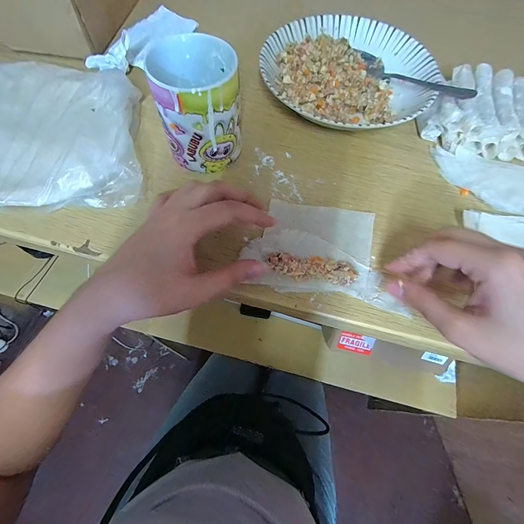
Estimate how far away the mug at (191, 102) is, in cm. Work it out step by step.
Edge pixels: (193, 32), (194, 172)
True span: about 13.9 cm
Span in pixels = sqrt((194 - 193)^2 + (172 - 32)^2) = 140 px
Focal length: about 290 px
Depth = focal length * true span / span in pixels = 290 * 13.9 / 140 = 28.8 cm
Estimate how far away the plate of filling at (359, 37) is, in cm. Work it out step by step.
Edge pixels: (259, 53), (442, 81)
True span: about 22.9 cm
Span in pixels = sqrt((442 - 259)^2 + (81 - 53)^2) = 185 px
Depth = focal length * true span / span in pixels = 290 * 22.9 / 185 = 35.9 cm
